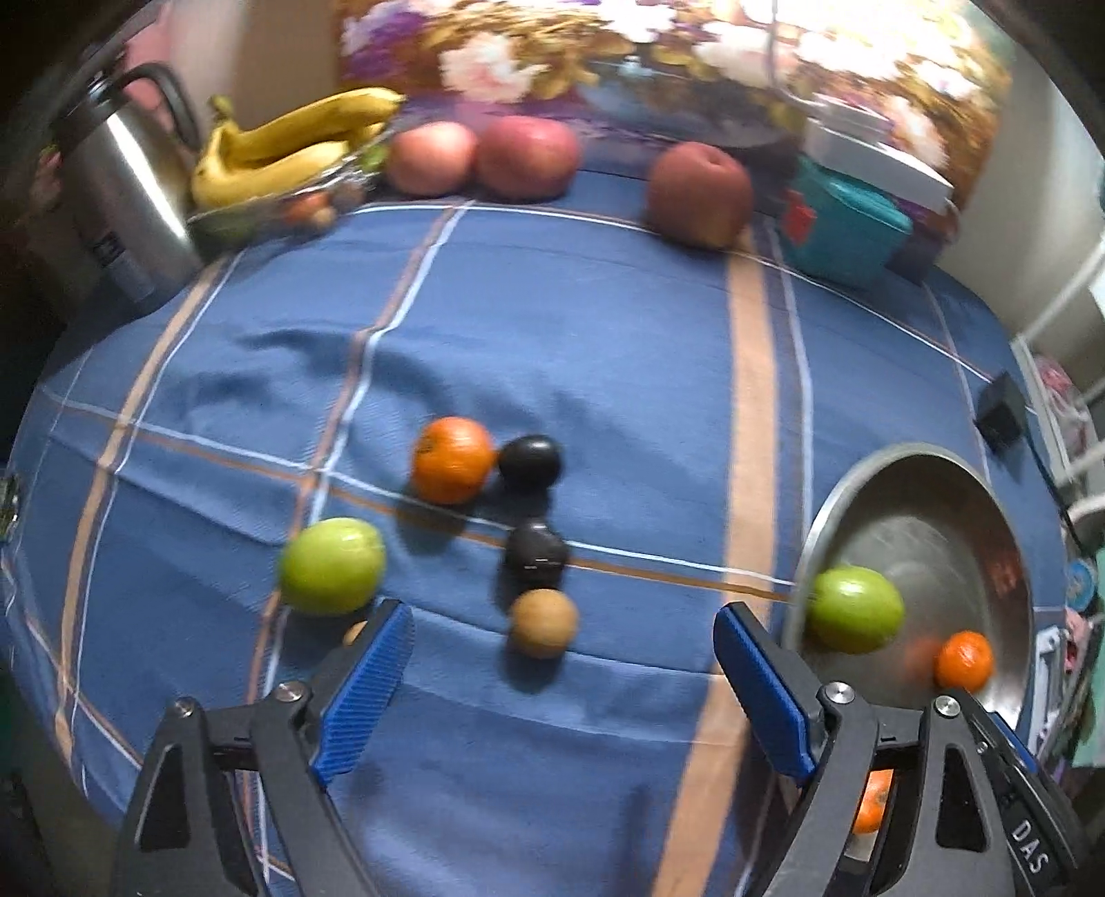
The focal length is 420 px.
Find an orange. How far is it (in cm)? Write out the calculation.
Pixel: (454, 450)
Opposite edges: (446, 504), (460, 418)
Size in the image = √((460 - 446)² + (504 - 418)²) = 87 px
True size ≈ 3.6 cm
Depth = focal length × true size / size in the image = 420 × 3.6 / 87 = 17.4 cm
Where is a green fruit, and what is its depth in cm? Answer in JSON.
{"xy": [331, 568], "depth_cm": 14.3}
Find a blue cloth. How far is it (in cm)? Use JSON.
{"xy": [235, 440], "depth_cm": 19.4}
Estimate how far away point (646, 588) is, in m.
0.176
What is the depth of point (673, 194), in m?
0.221
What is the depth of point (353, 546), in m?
0.149
